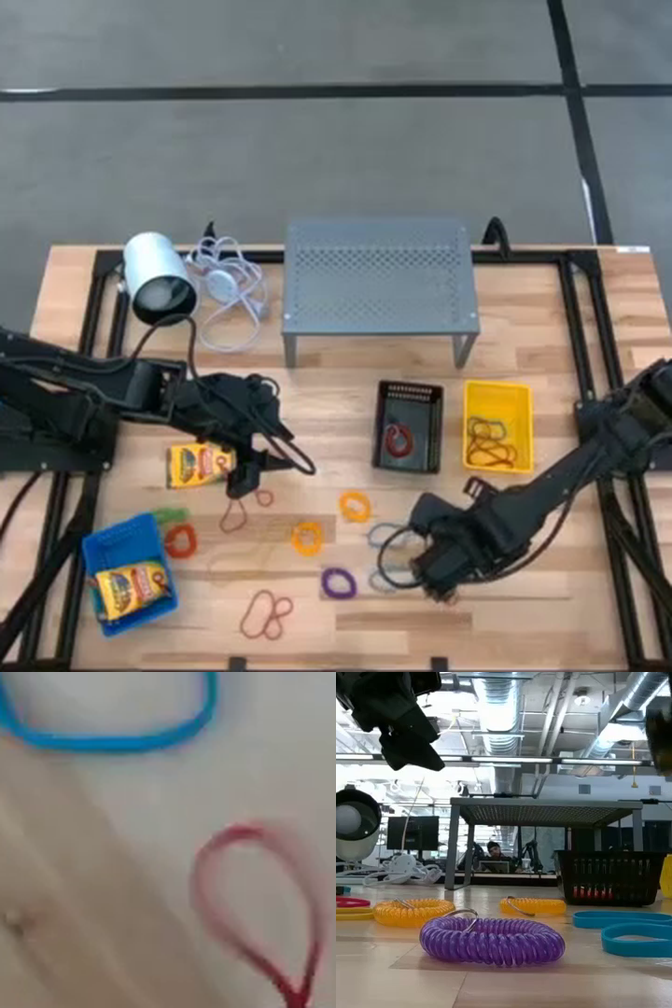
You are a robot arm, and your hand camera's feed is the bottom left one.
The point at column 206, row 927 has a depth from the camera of 5.1 in.
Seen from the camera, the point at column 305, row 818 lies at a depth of 5.0 in.
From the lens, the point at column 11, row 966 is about 5.3 in away.
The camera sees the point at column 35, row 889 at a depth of 5.2 in.
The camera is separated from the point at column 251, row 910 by 5.1 in.
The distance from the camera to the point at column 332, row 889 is 5.0 in.
